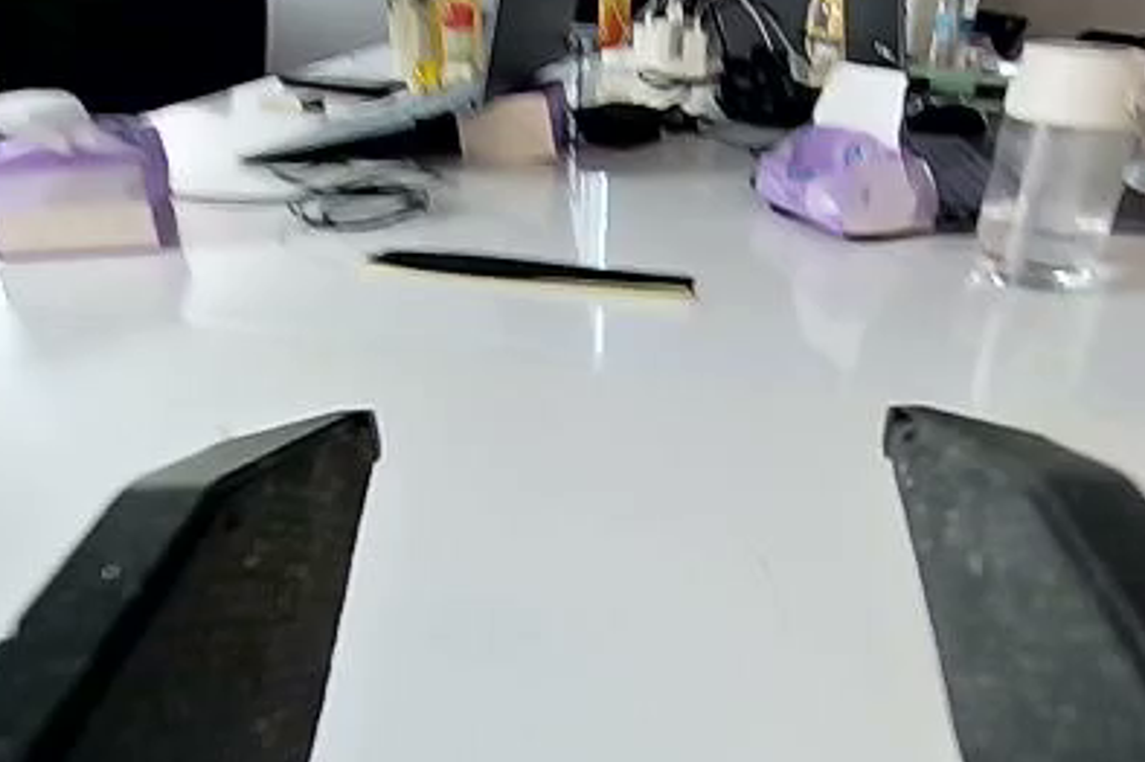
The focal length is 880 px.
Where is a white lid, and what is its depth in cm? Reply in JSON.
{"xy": [1079, 85], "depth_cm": 54.5}
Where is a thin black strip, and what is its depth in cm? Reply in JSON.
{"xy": [530, 274], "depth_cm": 57.7}
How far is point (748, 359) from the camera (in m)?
0.480
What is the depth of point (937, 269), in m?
0.633
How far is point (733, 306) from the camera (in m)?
0.549
